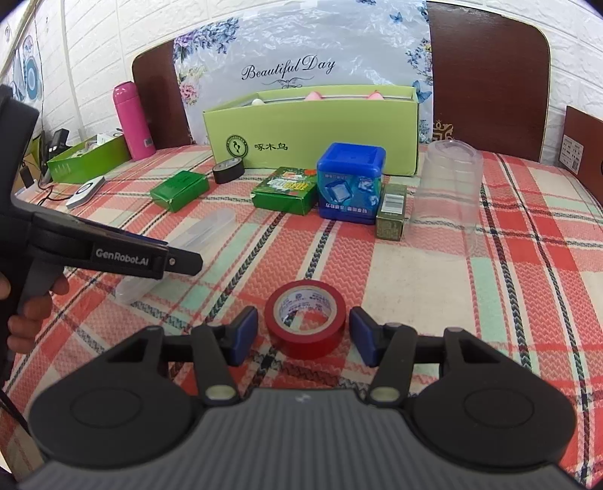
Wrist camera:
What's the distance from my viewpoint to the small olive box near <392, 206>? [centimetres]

22.4 cm

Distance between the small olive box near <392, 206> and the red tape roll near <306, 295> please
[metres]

0.116 m

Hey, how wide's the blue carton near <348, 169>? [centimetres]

5.4 cm

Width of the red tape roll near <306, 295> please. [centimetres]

4.3 cm

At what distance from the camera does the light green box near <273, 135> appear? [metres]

0.329 m

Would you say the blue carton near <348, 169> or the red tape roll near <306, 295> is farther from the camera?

The blue carton

